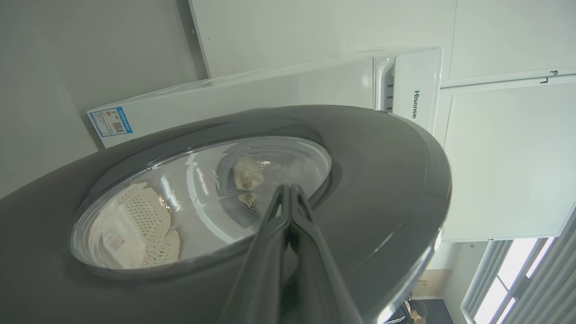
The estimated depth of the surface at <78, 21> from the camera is 538 millimeters.
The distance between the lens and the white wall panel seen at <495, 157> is 998 millimeters.
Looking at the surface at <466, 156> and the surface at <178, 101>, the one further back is the surface at <466, 156>.
